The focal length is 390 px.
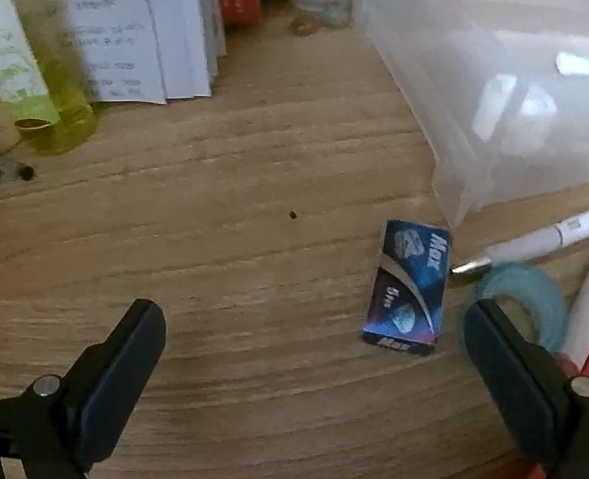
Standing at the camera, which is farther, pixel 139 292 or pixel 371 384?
pixel 139 292

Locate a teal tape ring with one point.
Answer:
(523, 294)

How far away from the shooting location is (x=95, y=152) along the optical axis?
18.7cm

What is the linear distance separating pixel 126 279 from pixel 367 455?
0.112 m

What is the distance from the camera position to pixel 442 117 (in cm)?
14.6

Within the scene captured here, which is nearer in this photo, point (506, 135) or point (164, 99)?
point (506, 135)

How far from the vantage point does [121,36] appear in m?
0.165

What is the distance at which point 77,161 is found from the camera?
184 mm

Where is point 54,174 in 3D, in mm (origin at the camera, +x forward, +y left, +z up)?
(180, 129, 31)

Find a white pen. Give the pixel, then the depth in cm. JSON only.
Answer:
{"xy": [558, 234], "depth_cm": 14.0}

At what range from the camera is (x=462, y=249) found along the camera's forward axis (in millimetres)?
151

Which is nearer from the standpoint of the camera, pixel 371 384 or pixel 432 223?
pixel 371 384

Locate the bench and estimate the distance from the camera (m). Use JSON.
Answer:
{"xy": [219, 192], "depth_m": 0.170}

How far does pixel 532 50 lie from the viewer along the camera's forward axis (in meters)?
0.228

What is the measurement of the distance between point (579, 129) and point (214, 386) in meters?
0.164

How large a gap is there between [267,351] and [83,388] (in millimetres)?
72

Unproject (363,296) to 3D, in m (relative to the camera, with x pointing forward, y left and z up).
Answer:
(0.143, -0.025, -0.021)

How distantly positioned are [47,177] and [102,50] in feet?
0.241

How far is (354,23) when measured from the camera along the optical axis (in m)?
0.231

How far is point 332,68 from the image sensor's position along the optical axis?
8.44 inches
